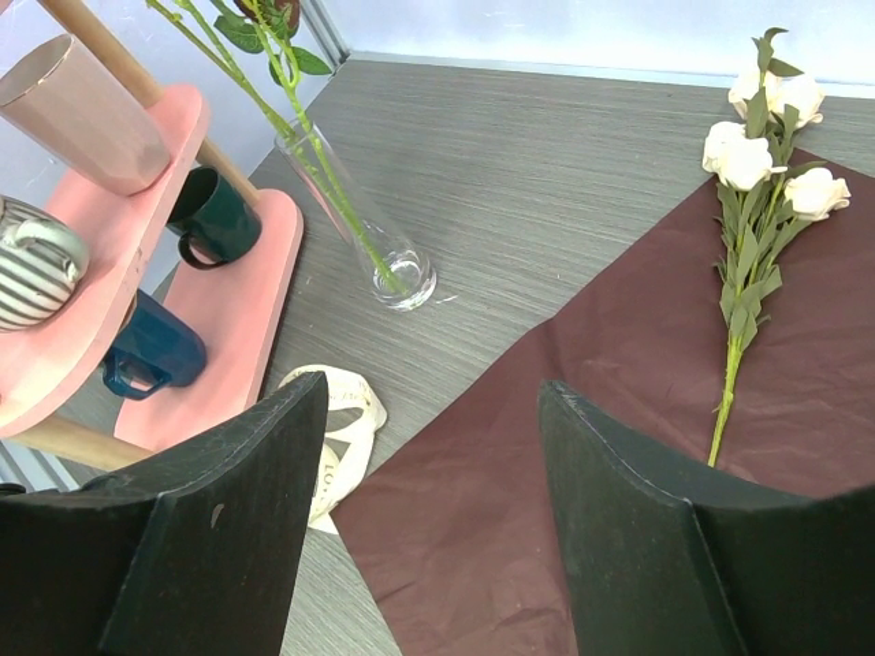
1. If this photo were mirrored horizontally, which would appear on the left, the striped mug or the vase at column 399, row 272?
the vase
2. If this photo were flipped top-to-bottom, would the striped mug appear to the right or left of the vase?
left
